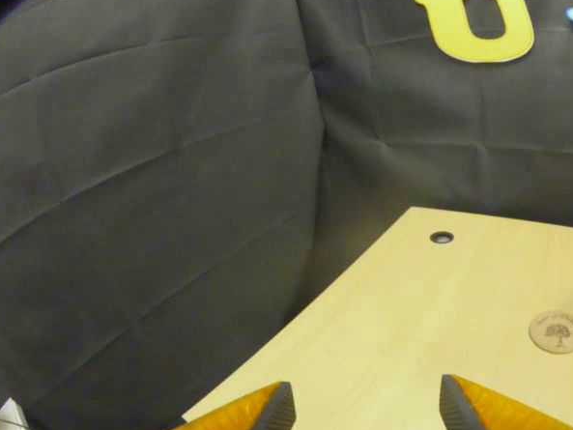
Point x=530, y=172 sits 25.3 inches from the camera.
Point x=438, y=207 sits 34.9 inches from the camera.
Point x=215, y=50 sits 31.2 inches from the camera.
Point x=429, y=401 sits 11.5 inches from the camera.
